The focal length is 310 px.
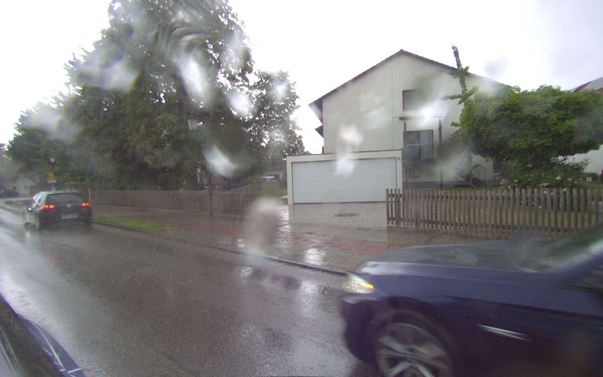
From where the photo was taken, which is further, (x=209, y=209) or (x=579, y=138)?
(x=209, y=209)

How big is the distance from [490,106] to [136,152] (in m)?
18.5

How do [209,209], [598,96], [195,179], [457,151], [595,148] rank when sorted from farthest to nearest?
[457,151] → [195,179] → [209,209] → [595,148] → [598,96]

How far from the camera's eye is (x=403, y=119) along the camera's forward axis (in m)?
19.8

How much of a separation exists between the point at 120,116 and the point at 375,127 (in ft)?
58.8

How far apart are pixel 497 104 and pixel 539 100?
3.57ft

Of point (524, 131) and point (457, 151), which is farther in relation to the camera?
point (457, 151)

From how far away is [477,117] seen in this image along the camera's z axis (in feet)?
34.8

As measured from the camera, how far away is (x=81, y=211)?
1135 centimetres

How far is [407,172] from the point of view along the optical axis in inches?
778

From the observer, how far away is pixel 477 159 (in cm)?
2050

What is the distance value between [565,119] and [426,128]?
12.4 metres

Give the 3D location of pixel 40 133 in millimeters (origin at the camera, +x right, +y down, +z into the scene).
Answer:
(-29586, -6092, 36167)

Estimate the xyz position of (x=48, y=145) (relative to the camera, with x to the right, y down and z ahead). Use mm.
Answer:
(-26030, -4285, 32900)

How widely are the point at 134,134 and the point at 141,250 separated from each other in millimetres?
7945

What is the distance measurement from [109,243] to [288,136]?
12929mm

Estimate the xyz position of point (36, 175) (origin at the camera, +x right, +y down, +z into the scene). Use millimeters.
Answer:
(-24437, -1054, 29406)

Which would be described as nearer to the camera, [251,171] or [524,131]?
[524,131]

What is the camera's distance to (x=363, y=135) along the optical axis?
22056mm

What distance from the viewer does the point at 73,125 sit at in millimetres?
22678

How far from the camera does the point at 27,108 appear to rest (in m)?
38.9

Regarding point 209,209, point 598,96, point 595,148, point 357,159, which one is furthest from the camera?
point 357,159

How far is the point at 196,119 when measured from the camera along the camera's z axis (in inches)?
527
